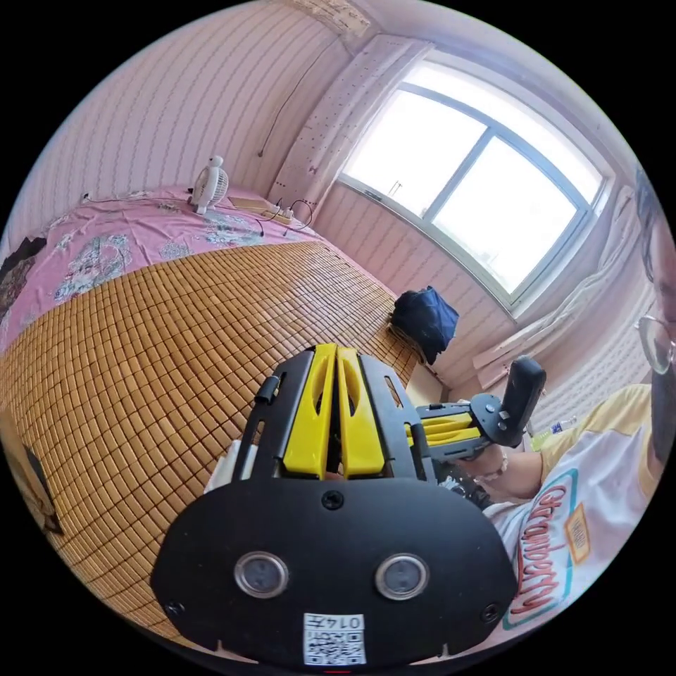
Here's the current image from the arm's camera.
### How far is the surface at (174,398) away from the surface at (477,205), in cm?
202.9 cm

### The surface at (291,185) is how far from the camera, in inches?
55.4 in

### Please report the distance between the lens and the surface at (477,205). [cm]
111.9 cm

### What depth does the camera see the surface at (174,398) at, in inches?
11.1 in

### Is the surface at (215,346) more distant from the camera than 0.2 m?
yes

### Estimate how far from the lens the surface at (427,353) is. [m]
0.743 m

